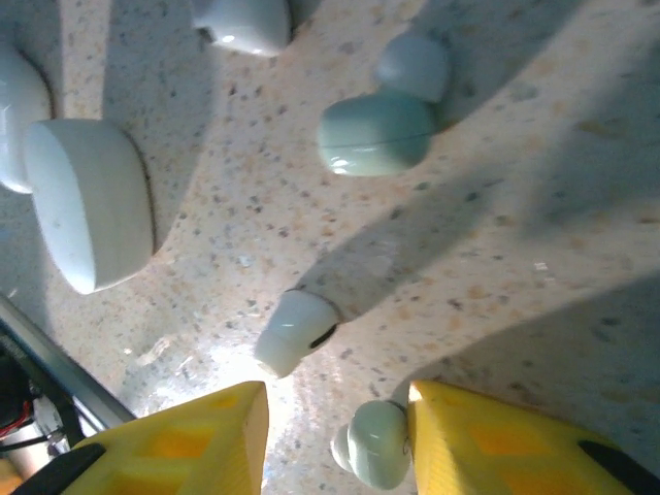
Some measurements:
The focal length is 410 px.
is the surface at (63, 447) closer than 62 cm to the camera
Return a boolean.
True

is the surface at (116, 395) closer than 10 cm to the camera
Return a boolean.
False

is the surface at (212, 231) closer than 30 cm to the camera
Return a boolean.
True

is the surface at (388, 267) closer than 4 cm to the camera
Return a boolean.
False

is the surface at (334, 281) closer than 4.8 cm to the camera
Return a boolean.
False

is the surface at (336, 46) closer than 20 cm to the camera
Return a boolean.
True

